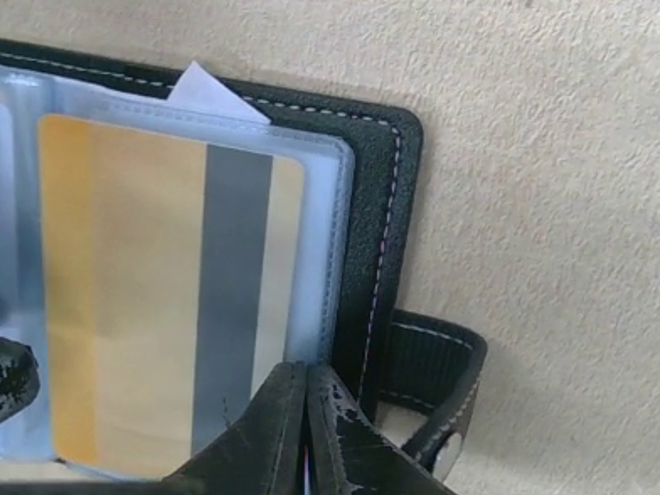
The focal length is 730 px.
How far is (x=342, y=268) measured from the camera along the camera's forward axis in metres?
0.142

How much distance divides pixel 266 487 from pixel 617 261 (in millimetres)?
81

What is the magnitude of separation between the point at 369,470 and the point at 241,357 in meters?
0.070

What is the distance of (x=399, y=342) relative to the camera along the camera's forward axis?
0.480 feet

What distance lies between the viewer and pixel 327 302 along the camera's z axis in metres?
0.144

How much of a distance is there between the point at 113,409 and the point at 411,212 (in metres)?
0.082

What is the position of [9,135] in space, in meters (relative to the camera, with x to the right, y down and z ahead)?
(-0.065, -0.022, 0.145)

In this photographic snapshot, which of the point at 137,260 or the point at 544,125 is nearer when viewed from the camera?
the point at 544,125

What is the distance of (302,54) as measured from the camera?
0.441 ft

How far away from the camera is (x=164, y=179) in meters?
0.142

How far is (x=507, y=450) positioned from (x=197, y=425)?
0.067 m

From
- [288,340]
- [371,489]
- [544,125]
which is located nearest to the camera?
[371,489]

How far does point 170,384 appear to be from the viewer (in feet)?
0.522

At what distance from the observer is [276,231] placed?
0.463 ft

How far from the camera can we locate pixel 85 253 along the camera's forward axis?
0.496 feet

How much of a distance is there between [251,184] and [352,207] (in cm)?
2.0

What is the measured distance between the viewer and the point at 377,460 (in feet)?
0.298

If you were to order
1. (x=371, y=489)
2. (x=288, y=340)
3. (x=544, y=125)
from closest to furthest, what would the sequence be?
(x=371, y=489)
(x=544, y=125)
(x=288, y=340)

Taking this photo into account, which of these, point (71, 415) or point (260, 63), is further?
point (71, 415)

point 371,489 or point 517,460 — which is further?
point 517,460

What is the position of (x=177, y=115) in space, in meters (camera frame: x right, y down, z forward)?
(-0.029, -0.025, 0.138)

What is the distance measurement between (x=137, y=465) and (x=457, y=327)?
0.083m

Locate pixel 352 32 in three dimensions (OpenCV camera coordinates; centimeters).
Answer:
(0.4, -3.8, 13.1)
